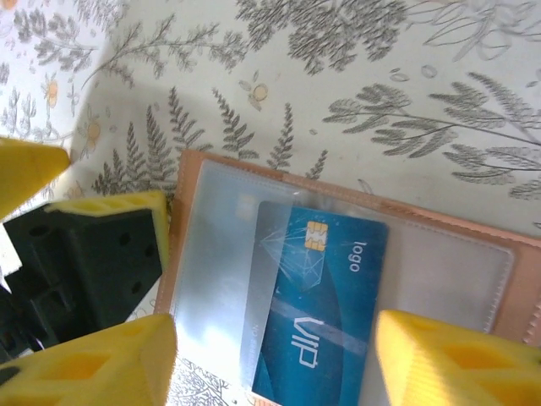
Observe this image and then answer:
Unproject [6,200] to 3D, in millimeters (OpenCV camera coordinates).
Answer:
(-164, -2, 200)

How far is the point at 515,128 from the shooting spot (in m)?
0.109

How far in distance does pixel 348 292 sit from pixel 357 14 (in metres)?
0.112

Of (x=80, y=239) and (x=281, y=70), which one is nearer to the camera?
(x=80, y=239)

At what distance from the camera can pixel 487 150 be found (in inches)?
4.45

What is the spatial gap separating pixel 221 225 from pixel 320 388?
0.086 m

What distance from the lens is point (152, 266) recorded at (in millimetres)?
153

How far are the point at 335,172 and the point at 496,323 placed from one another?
7.9cm

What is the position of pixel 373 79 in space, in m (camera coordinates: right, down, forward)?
(0.040, -0.049, 0.131)

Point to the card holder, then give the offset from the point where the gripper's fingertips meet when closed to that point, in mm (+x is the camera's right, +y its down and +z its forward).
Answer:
(210, 254), offset (-33, -9, 77)

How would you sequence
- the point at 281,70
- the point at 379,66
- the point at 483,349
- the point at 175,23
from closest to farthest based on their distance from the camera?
the point at 483,349 < the point at 379,66 < the point at 281,70 < the point at 175,23

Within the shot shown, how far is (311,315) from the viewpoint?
138mm

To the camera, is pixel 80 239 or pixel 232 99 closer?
pixel 80 239

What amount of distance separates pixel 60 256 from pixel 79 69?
0.161m

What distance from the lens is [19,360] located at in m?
0.067

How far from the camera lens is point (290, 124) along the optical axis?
0.148m

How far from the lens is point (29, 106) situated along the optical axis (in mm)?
251

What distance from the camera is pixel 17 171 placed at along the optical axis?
0.200 metres
